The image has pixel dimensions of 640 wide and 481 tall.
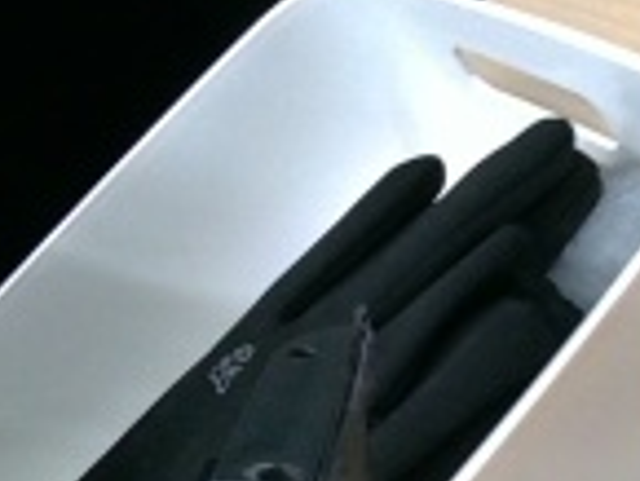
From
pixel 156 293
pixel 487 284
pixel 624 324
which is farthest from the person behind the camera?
pixel 156 293

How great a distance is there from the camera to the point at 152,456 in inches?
9.48

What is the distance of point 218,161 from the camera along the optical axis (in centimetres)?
34.4

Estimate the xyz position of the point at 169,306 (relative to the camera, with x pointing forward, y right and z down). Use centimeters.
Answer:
(35.6, -5.3, 2.5)

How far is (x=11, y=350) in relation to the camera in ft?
1.111

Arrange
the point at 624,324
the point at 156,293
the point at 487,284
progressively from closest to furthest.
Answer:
the point at 624,324
the point at 487,284
the point at 156,293

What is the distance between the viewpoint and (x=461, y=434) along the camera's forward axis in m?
0.191

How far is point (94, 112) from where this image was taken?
841 mm

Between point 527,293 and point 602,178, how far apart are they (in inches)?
2.16

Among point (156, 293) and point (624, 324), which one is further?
point (156, 293)

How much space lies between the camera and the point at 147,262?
1.140 ft

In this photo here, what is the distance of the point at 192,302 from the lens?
358 millimetres

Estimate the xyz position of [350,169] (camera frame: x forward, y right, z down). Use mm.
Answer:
(364, 13, -26)

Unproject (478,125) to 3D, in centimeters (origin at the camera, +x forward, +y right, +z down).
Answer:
(33.3, 5.6, -3.9)

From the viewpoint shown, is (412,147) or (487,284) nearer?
(487,284)

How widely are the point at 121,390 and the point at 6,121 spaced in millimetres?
524

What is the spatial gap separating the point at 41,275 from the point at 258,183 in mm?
80

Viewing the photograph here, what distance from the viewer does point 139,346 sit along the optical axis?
0.356 metres

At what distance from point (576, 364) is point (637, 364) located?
2.2 cm

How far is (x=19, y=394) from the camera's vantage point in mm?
345

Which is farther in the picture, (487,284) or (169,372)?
(169,372)

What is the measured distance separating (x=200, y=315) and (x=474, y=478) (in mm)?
201

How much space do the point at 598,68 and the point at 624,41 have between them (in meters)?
0.157
